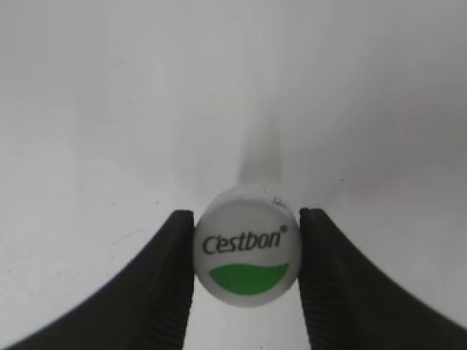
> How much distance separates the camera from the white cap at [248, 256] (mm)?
108 mm
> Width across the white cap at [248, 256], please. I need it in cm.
2.8 cm
